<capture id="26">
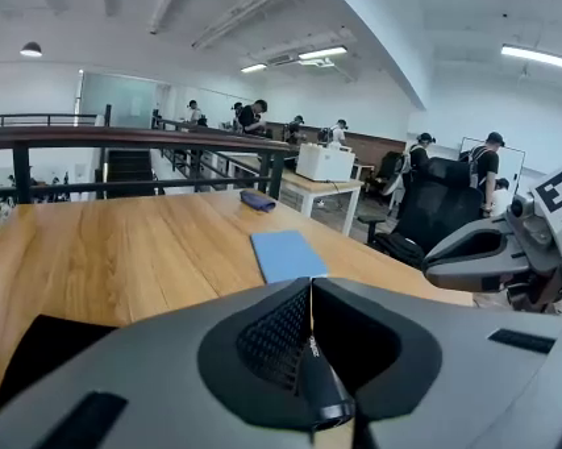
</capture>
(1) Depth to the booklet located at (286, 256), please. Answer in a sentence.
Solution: The camera sees the booklet located at (286, 256) at a depth of 0.51 metres.
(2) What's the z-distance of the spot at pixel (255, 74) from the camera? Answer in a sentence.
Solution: The range from the camera to the spot at pixel (255, 74) is 5.05 metres.
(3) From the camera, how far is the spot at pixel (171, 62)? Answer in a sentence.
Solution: The z-distance from the camera to the spot at pixel (171, 62) is 3.90 metres.
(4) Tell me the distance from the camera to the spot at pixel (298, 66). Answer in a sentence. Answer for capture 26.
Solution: The estimated depth of the spot at pixel (298, 66) from the camera is 4.45 metres.
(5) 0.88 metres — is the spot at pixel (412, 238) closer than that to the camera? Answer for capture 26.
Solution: No.
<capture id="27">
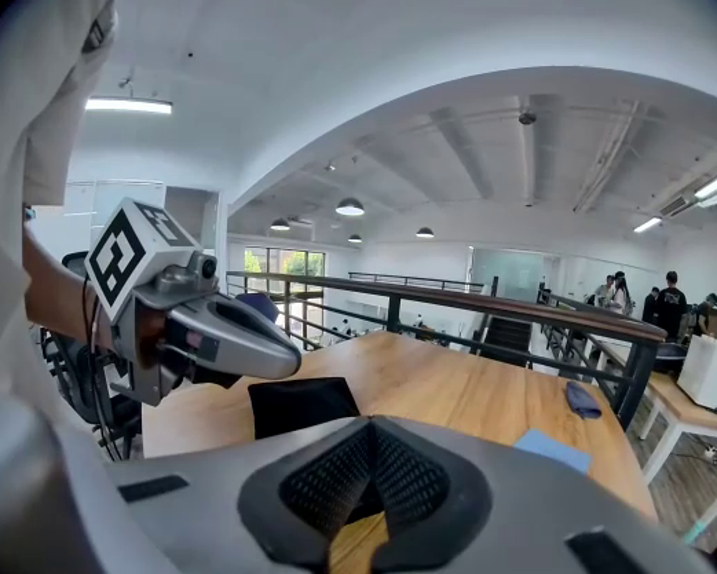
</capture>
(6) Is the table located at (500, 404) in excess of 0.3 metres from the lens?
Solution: Yes.
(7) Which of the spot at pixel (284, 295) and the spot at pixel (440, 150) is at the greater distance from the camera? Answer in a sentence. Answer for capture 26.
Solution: Checking the spot at pixel (284, 295) against the spot at pixel (440, 150), the farther from the camera turns out to be the spot at pixel (440, 150).
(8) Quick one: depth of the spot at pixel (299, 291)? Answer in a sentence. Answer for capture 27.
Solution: From where the picture was taken, the spot at pixel (299, 291) is about 6.40 metres away.
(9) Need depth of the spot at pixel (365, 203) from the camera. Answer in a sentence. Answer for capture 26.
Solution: The distance from the camera to the spot at pixel (365, 203) is 3.77 metres.
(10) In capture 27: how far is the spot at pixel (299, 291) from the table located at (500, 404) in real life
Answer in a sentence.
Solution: The spot at pixel (299, 291) lies at a distance from the table located at (500, 404) of about 6.38 metres.
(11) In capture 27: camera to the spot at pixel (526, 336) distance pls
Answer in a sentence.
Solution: Along the camera's viewing axis, the spot at pixel (526, 336) is 4.12 metres out.
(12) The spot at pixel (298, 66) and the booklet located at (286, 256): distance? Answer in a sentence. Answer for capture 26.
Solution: The direct distance between the spot at pixel (298, 66) and the booklet located at (286, 256) works out to 5.97 metres.
